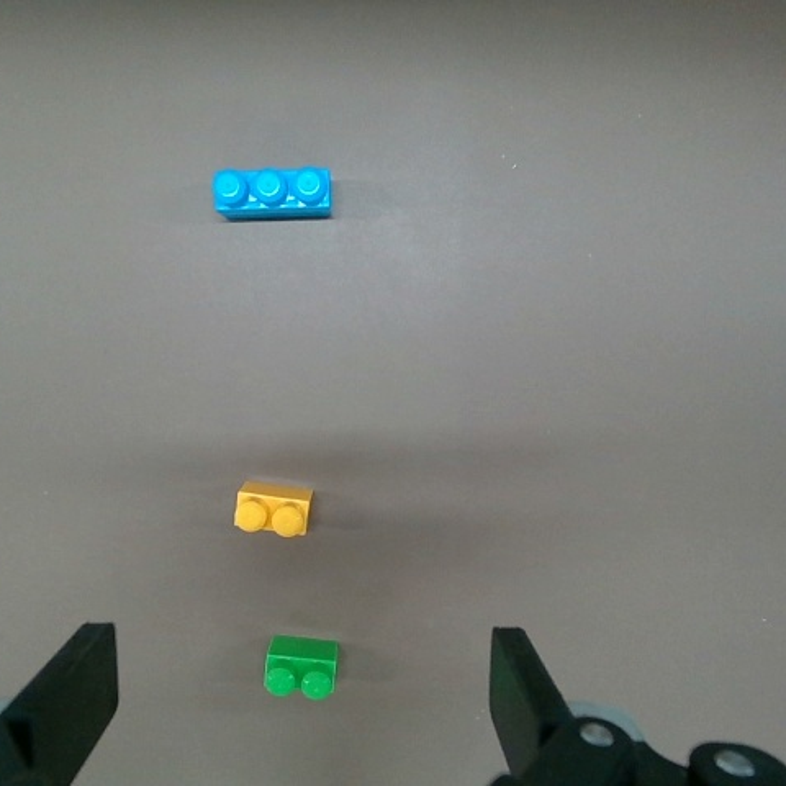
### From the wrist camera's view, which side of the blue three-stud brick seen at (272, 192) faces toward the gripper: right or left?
right

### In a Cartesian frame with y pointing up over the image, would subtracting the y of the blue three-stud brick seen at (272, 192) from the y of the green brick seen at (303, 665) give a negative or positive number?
negative

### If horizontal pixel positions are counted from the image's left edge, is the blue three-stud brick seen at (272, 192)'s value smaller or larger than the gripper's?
smaller

